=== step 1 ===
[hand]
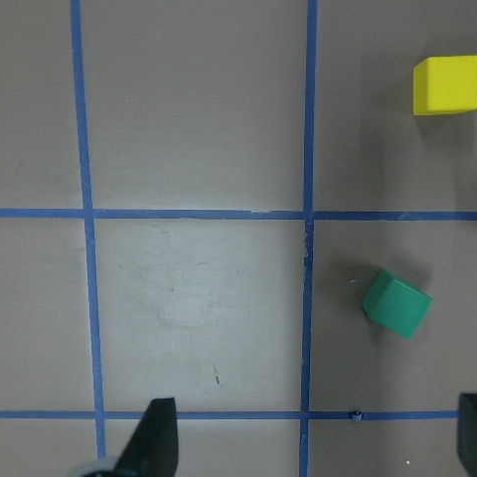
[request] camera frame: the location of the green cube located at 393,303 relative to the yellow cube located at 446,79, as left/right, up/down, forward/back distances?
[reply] 42 mm to the left, 215 mm down, 34 mm forward.
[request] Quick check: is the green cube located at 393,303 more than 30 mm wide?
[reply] Yes.
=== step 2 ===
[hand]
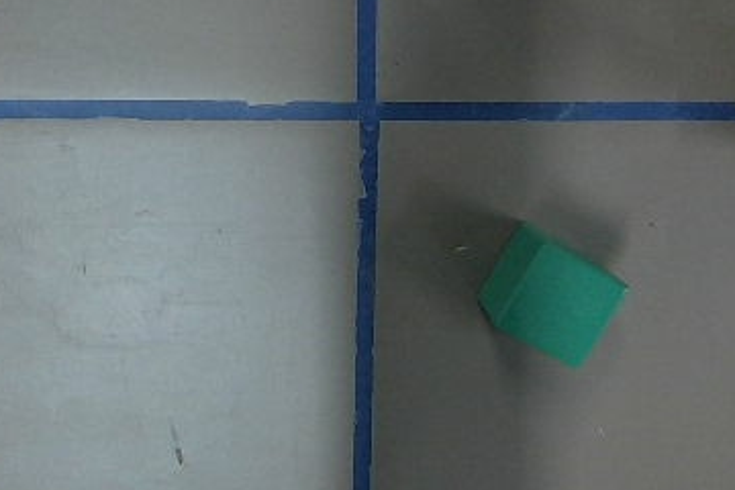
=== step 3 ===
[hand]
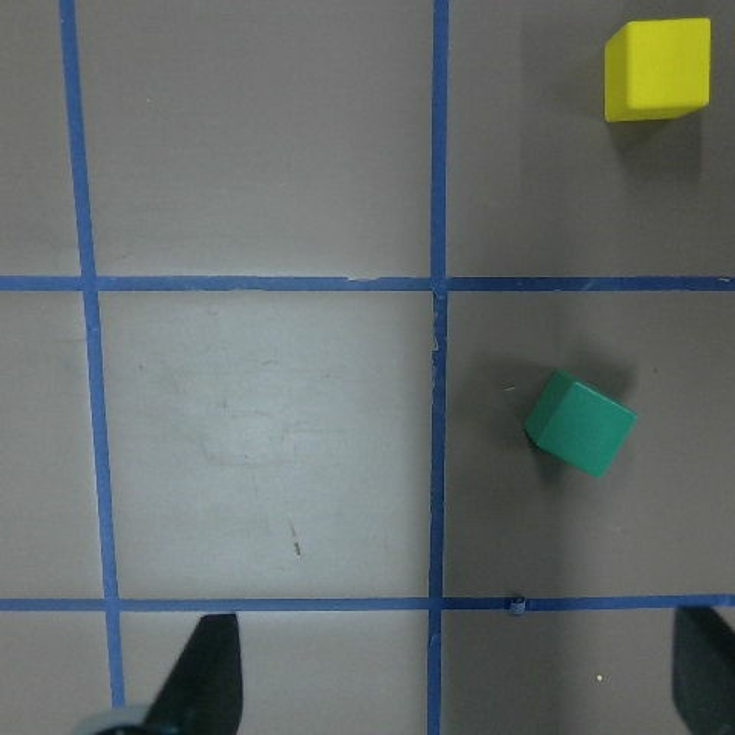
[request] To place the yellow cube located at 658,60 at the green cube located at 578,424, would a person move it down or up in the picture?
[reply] Down.
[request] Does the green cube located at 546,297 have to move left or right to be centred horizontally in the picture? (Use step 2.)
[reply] Left.
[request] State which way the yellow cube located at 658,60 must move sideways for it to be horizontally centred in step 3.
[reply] Left.
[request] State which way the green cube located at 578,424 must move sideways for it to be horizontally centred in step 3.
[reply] Left.
